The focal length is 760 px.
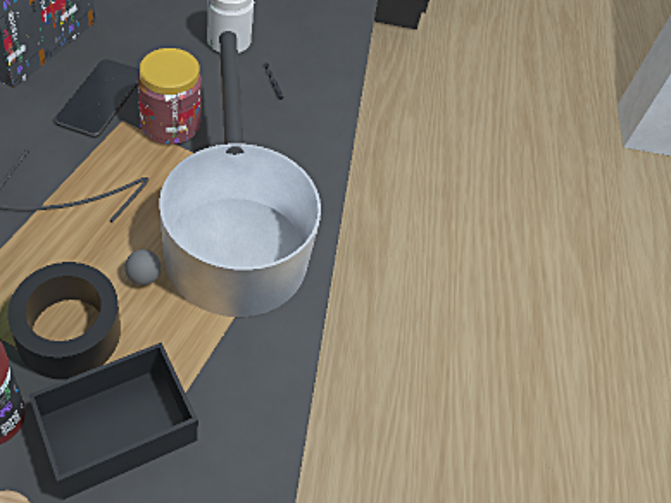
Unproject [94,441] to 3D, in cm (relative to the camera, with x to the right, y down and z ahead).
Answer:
(-22.9, 18.2, 71.9)

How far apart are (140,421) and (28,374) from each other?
12.7 centimetres

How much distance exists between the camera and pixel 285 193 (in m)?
0.883

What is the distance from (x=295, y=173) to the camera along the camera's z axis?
0.846m

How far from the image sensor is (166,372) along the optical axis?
0.751 metres

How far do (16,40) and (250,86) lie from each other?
0.325m

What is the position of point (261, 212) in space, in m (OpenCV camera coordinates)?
(-0.089, -0.046, 0.909)

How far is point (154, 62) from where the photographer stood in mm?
893

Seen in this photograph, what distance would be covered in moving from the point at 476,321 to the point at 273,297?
1183 mm

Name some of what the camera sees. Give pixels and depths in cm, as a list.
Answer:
- phone [99, 99]: 97.6 cm
- jar [230, 12]: 101.3 cm

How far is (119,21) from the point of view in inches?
42.81

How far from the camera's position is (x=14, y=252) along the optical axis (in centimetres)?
82.6

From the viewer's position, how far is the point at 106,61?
102.1 centimetres

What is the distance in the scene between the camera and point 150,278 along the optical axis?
0.808 m
